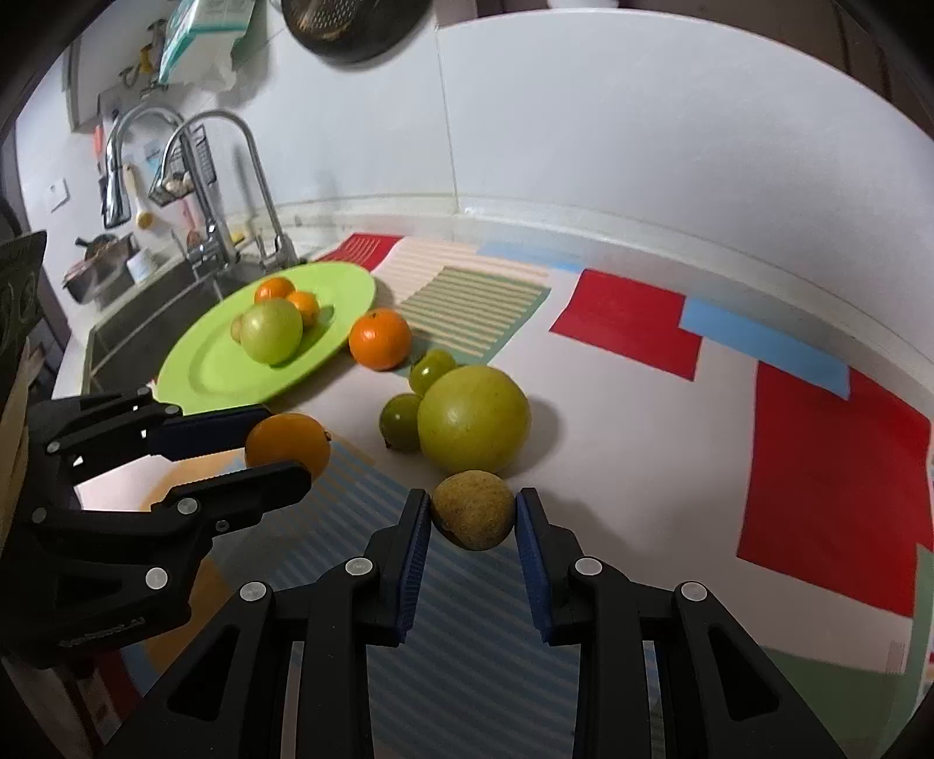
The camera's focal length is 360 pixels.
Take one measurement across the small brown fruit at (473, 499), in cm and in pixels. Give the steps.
Real span: about 2.7 cm
Edge pixels: (473, 470), (473, 551)
Span in pixels = 551 - 470 = 81 px
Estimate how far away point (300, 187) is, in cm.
43.6
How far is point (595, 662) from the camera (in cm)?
4.9
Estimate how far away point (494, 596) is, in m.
0.129
